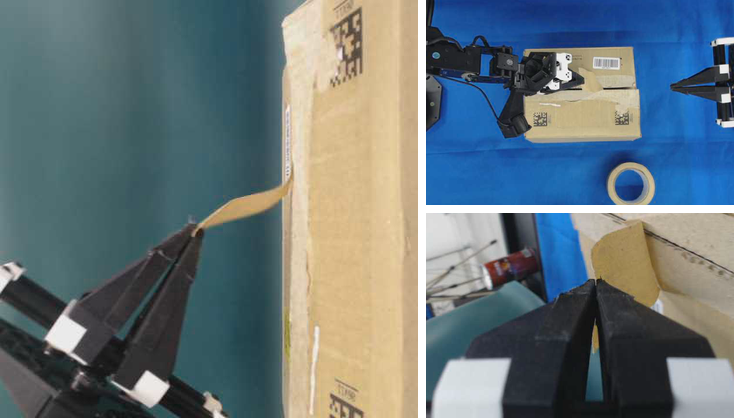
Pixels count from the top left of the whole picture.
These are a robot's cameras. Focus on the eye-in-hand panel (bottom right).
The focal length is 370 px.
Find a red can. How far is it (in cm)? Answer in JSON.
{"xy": [510, 267], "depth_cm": 72.3}
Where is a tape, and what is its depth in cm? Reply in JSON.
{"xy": [623, 258], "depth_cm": 19.3}
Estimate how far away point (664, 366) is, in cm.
6.8
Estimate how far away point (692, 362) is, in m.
0.069
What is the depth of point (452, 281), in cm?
379.2
